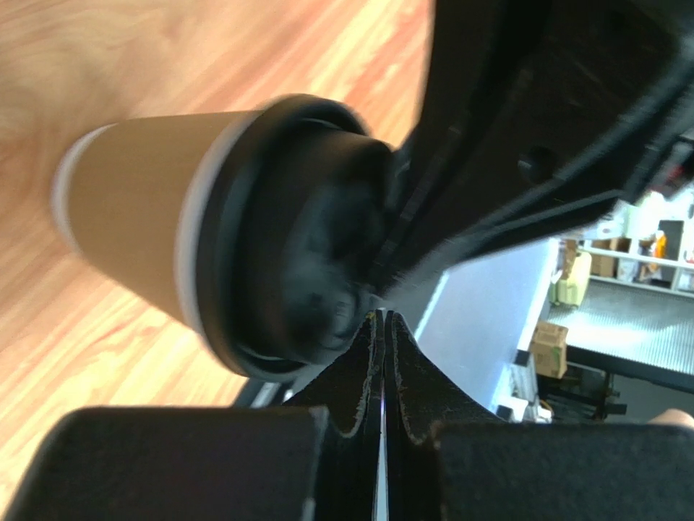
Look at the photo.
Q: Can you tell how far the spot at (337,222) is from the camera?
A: About 13.0 cm from the camera.
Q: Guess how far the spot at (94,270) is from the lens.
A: Close to 19.5 cm.
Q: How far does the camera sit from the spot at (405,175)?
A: I'd say 12.9 cm.
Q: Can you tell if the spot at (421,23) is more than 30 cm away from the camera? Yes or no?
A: Yes
